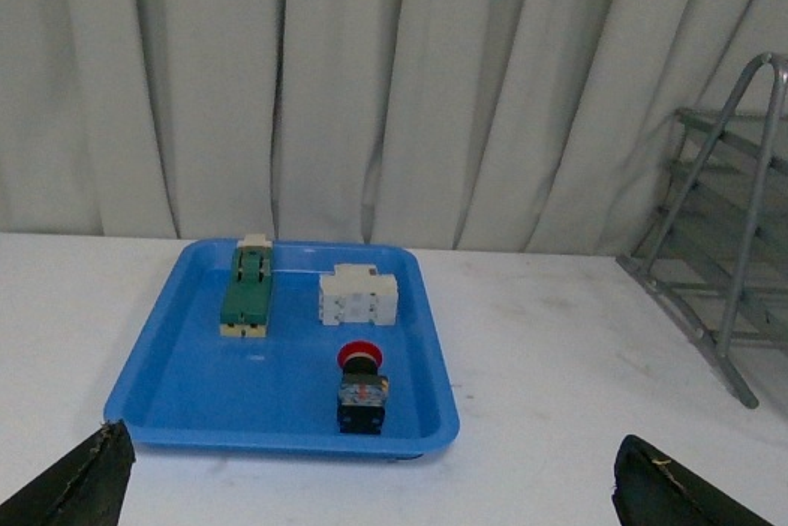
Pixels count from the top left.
**Question:** Need the left-right offset of the blue tray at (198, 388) wrt the fingertips. Give it in centimeters. Use a full sentence.
**Answer:** Relative to the jaws, the side-to-side position of the blue tray is 10.4 centimetres left.

**Question:** Please estimate how far the blue tray lies ahead of the gripper tips along its pointing axis. Give it in centimeters. Use a full sentence.
**Answer:** The approach depth from the fingertips to the blue tray is about 33.2 centimetres.

